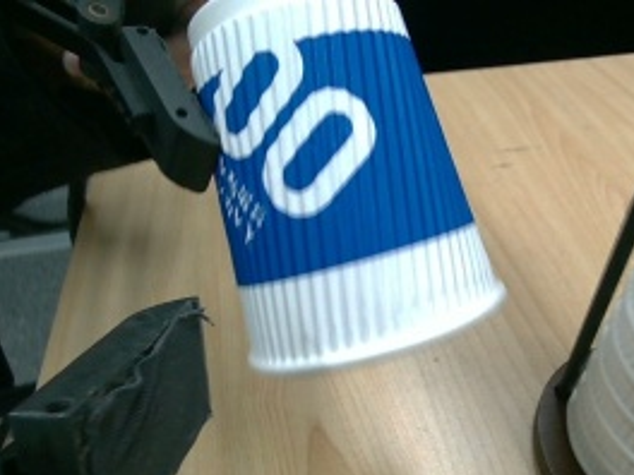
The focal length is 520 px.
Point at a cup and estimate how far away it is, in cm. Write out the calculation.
Position in the image: (363, 274)
Opposite edges: (220, 194), (448, 149)
Size in the image = sqrt((448 - 220)^2 + (194 - 149)^2) = 232 px
Physical size: about 6.0 cm
Distance from the camera = focal length * physical size / size in the image = 520 * 6.0 / 232 = 13.4 cm
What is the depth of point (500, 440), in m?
0.231
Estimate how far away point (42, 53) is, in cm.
21.9
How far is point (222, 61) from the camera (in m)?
0.126
